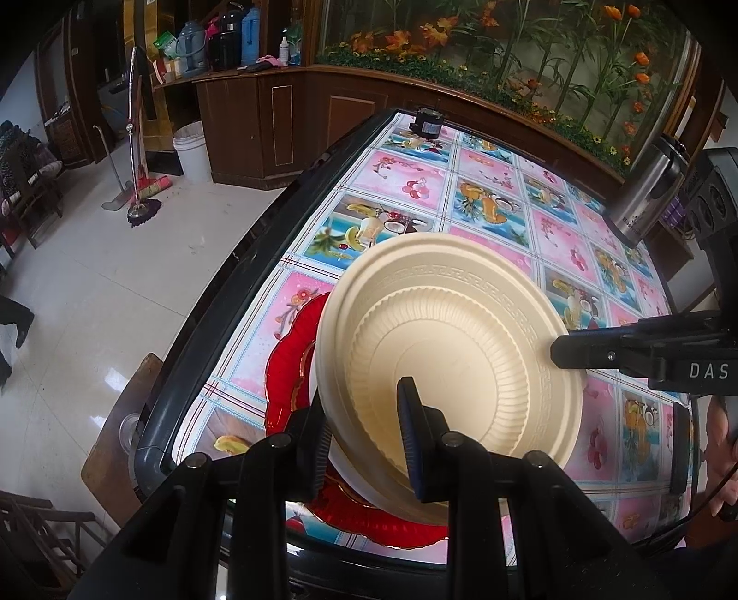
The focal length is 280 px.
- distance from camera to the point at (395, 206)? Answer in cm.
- Approx. 35.5 cm.
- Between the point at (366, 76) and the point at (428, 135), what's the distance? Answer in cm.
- Approx. 84.6 cm.
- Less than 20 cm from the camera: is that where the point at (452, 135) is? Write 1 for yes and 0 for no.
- 0
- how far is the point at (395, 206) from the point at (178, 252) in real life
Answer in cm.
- Approx. 131.1 cm.
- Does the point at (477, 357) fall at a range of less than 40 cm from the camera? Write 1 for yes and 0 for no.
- 1
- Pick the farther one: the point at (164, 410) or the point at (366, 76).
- The point at (366, 76).
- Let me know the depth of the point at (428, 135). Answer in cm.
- Approx. 50.0 cm.
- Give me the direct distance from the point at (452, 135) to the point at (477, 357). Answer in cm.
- Approx. 59.0 cm.
